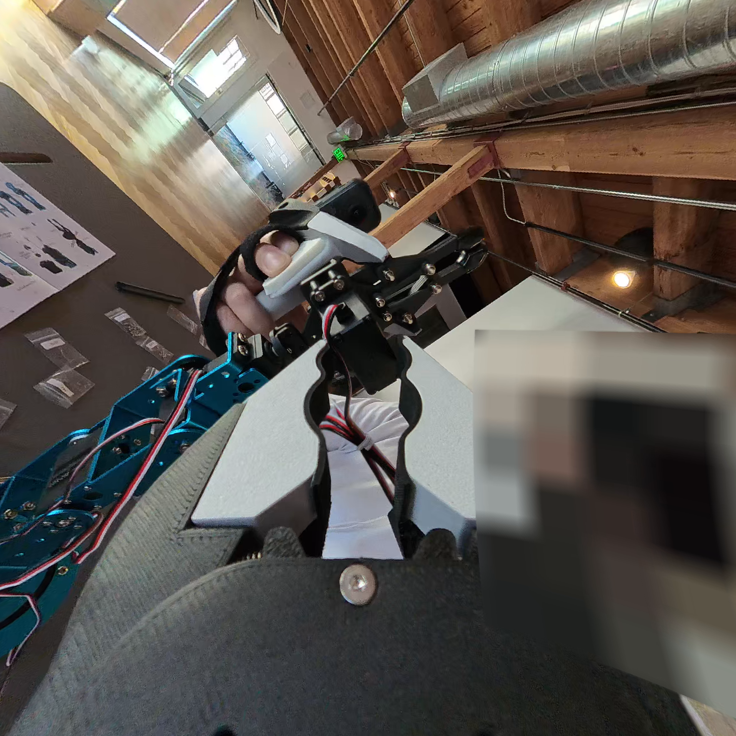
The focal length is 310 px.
Camera distance of the spot at pixel (78, 111)? roughly 3.17 metres
Depth order question: does the spot at pixel (449, 146) come after the spot at pixel (142, 562) going away from the camera? Reply YES or NO. YES
Now find how far the spot at pixel (503, 33) is from the spot at pixel (197, 204). roughly 4.19 metres
What distance separates the spot at pixel (669, 160) from the camera? roughly 1.43 metres
Estimate the distance from the camera to the spot at pixel (197, 204). roughly 4.55 metres
Let me know the depth of the spot at pixel (503, 33). roughly 2.19 metres
I'd like to know the distance between the spot at pixel (449, 146) and the spot at pixel (466, 44). roughly 0.83 metres
Is the spot at pixel (466, 44) less than 1 metre from the camera? Reply YES or NO. NO
